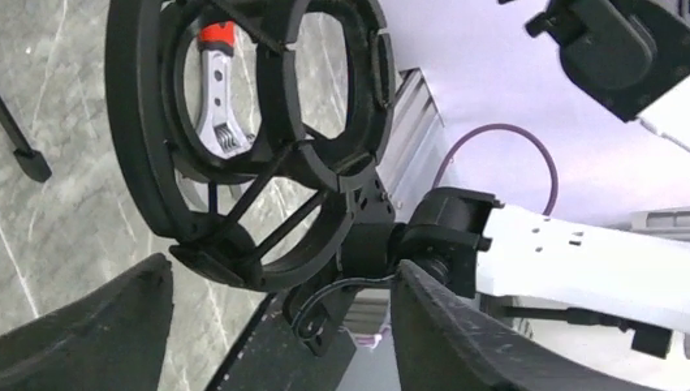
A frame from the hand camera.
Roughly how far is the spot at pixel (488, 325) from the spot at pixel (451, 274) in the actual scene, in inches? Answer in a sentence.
As the crow flies, the spot at pixel (488, 325) to the spot at pixel (451, 274) is 14.1 inches.

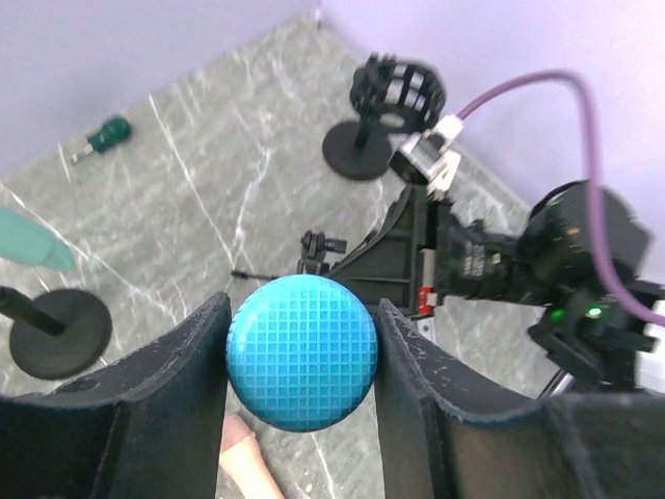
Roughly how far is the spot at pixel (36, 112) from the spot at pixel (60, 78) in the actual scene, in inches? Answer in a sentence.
As the crow flies, the spot at pixel (36, 112) to the spot at pixel (60, 78) is 2.2 inches.

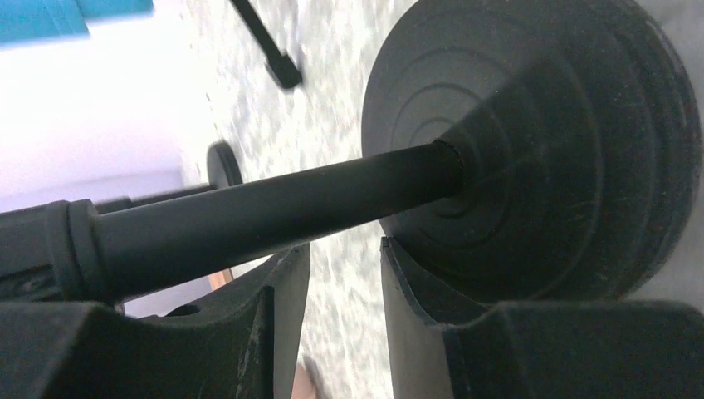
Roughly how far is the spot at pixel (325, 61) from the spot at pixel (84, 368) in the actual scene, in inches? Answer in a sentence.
As the crow flies, the spot at pixel (325, 61) to the spot at pixel (84, 368) is 7.2 inches.

